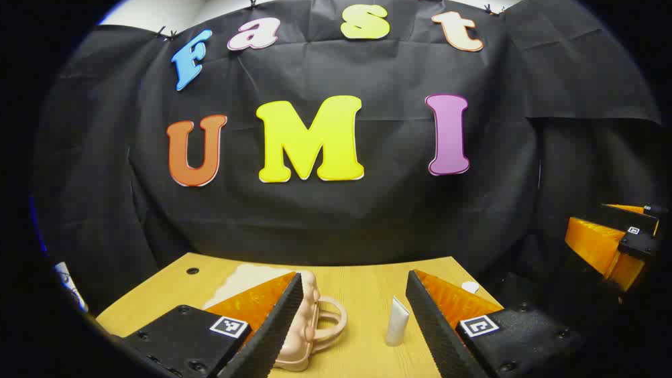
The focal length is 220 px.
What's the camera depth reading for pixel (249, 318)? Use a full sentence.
In camera coordinates, pixel (249, 318) has a depth of 0.074 m.

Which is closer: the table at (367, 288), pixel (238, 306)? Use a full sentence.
The table at (367, 288) and pixel (238, 306) differ in depth, and the closer of them is pixel (238, 306).

